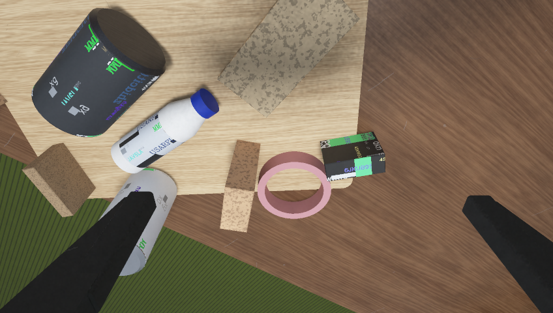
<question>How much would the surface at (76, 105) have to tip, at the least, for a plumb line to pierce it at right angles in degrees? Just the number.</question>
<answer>9</answer>
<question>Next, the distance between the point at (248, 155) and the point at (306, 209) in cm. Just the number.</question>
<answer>12.0</answer>
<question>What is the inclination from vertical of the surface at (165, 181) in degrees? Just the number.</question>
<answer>0</answer>
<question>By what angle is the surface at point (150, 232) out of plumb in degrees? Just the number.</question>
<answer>0</answer>
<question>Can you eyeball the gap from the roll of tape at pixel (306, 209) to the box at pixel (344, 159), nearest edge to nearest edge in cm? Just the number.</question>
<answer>0.6</answer>
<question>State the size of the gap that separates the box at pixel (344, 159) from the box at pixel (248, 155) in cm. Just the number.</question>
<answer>7.4</answer>
